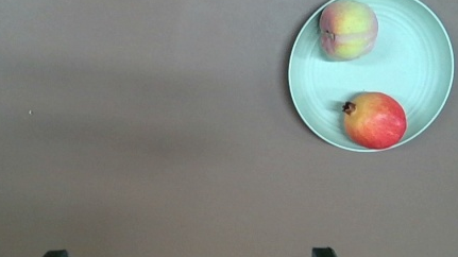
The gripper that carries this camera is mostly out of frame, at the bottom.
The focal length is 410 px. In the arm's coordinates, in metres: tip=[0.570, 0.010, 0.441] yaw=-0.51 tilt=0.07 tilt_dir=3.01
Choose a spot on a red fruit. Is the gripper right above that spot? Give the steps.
Red fruit: at (375, 120)
Where the gripper would land: (227, 104)
Error right in the picture ≈ 0.192 m
Error up in the picture ≈ -0.012 m
Picture right, in the arm's axes = (cos(yaw), sin(yaw)) = (cos(-0.51), sin(-0.51)) = (0.873, -0.488)
Picture up, in the arm's axes = (-sin(yaw), cos(yaw)) = (0.488, 0.873)
Move = error right × picture right + error up × picture up = 0.192 × (0.873, -0.488) + (-0.012) × (0.488, 0.873) = (0.162, -0.104) m
Target = tip + move = (0.570, 0.010) + (0.162, -0.104) = (0.732, -0.094) m
Length of the move = √(0.162² + (-0.104)²) = 0.193 m
Lined up (within 0.02 m)? 0.193 ≥ 0.02, so no
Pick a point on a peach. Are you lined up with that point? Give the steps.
Peach: at (349, 24)
Where the gripper would land: (227, 104)
Error right in the picture ≈ 0.152 m
Error up in the picture ≈ 0.109 m
Picture right, in the arm's axes = (cos(yaw), sin(yaw)) = (cos(-0.51), sin(-0.51)) = (0.873, -0.488)
Picture up, in the arm's axes = (-sin(yaw), cos(yaw)) = (0.488, 0.873)
Move = error right × picture right + error up × picture up = 0.152 × (0.873, -0.488) + 0.109 × (0.488, 0.873) = (0.186, 0.021) m
Target = tip + move = (0.570, 0.010) + (0.186, 0.021) = (0.756, 0.031) m
Length of the move = √(0.186² + 0.021²) = 0.187 m
Lined up (within 0.02 m)? 0.187 ≥ 0.02, so no
